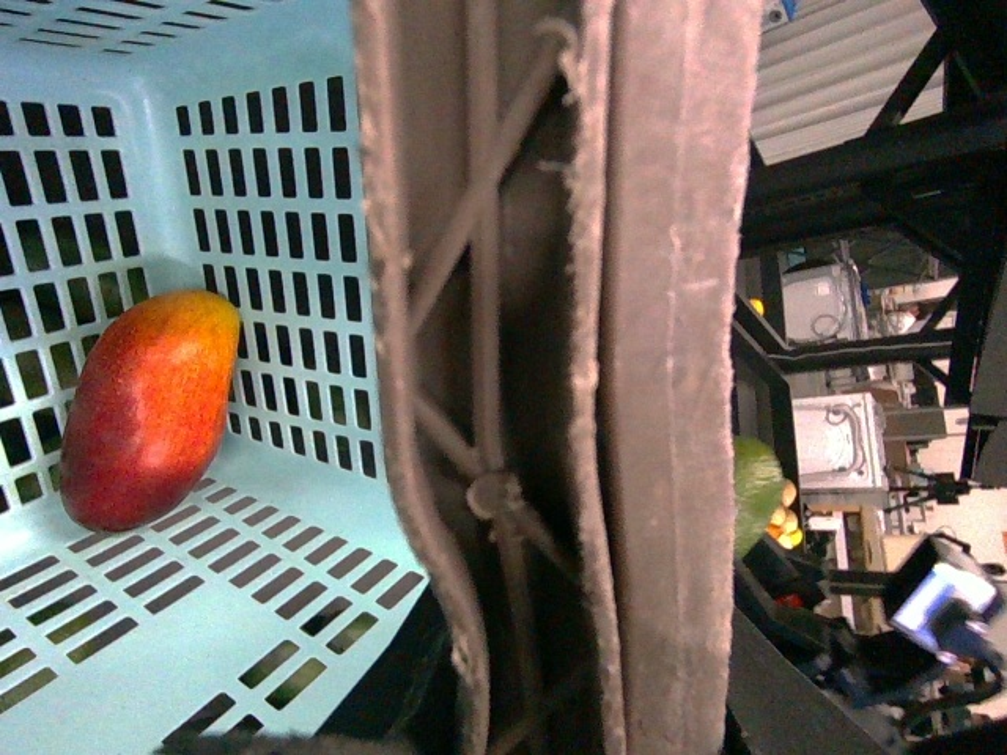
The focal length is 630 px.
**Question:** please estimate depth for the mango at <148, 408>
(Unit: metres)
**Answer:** It's 0.278m away.

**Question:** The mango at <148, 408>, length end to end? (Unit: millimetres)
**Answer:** Best guess, 117mm.

